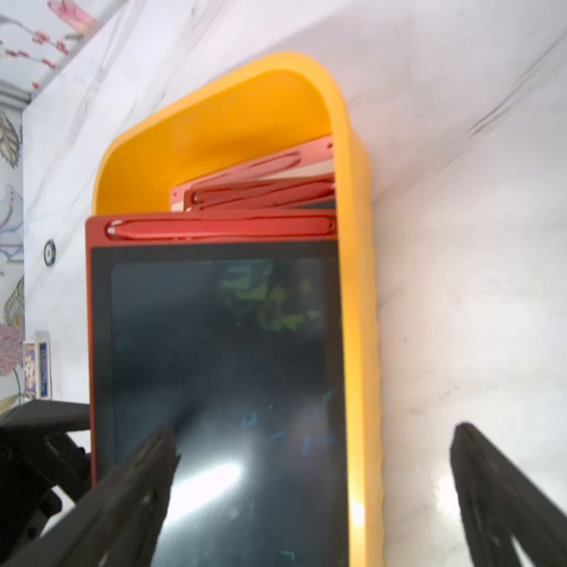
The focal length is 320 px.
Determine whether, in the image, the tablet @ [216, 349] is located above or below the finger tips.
Above
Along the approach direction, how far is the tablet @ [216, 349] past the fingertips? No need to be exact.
0.06 m
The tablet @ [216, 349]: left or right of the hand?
Left
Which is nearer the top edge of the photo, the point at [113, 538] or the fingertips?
The fingertips
